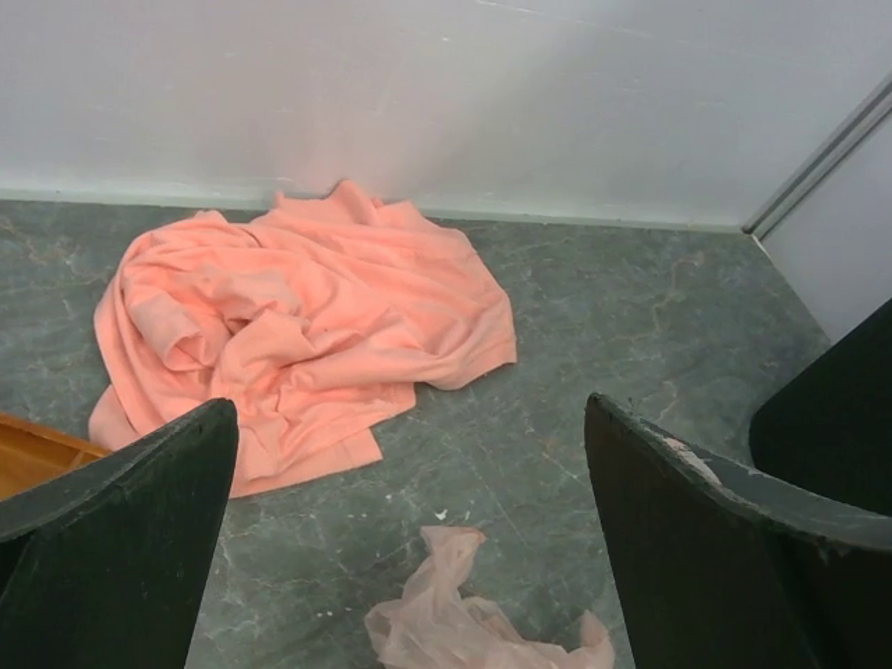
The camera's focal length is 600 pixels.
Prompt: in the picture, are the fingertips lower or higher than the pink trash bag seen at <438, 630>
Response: higher

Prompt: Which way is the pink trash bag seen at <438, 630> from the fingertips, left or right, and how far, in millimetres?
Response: right 14mm

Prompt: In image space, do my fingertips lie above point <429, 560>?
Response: yes

